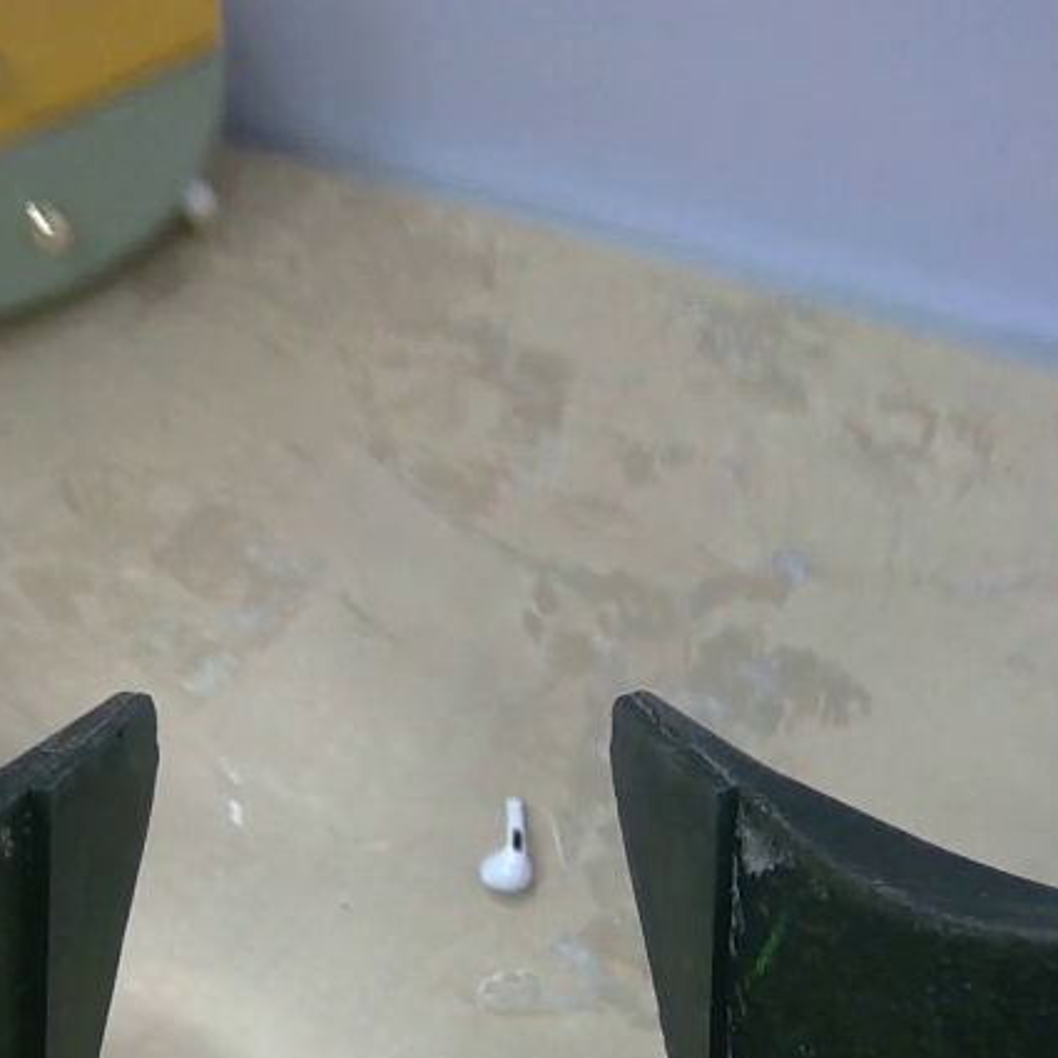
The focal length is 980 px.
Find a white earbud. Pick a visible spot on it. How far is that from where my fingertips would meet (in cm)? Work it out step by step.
Where the fingertips would meet: pixel (382, 714), depth ~ 15.0 cm
White earbud: pixel (509, 870), depth ~ 32.5 cm
Ahead = object depth - fingertip depth = 32.5 - 15.0 = 17.5 cm
Right of the fingertips ~ 4.1 cm
Down from the fingertips ~ 7.0 cm
Total distance = sqrt(ahead**2 + right**2 + down**2) = sqrt(17.5**2 + 4.1**2 + 7.0**2) = 19.3 cm
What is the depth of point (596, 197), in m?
0.493
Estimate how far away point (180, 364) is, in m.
0.475
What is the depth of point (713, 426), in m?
0.414
